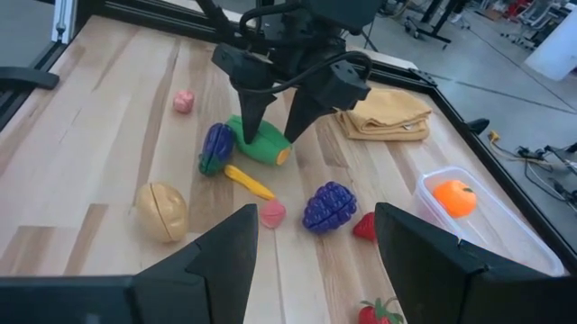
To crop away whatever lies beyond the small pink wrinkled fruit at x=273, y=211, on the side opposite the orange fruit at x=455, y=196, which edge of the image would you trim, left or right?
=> Left.
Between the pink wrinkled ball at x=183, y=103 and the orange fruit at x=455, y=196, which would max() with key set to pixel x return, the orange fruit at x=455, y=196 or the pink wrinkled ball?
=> The orange fruit.
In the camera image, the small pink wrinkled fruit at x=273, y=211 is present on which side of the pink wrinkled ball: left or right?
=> Right.
